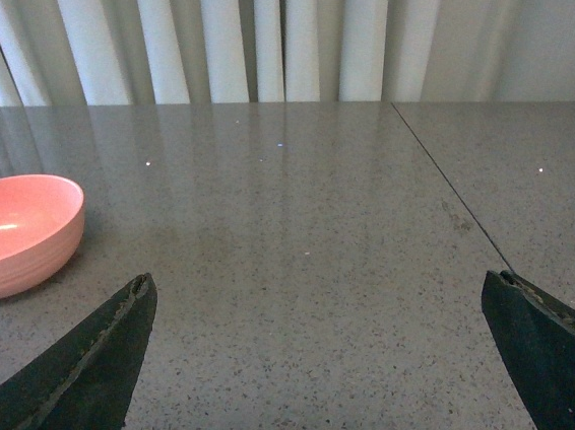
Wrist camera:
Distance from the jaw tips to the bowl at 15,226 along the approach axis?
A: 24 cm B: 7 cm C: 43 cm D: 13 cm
A
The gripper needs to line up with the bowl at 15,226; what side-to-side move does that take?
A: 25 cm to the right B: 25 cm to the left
B
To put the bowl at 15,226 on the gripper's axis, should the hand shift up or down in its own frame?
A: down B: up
A
